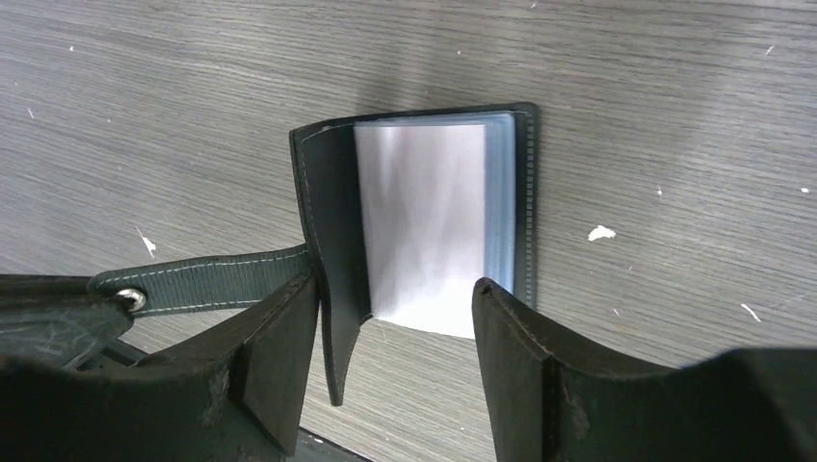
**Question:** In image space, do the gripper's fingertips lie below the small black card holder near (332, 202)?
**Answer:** yes

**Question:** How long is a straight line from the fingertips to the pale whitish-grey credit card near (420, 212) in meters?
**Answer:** 0.051 m

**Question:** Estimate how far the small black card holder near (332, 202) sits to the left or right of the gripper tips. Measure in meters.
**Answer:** 0.024 m left

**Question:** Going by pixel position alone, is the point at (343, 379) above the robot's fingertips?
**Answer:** no

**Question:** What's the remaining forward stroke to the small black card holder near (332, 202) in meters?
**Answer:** 0.030 m

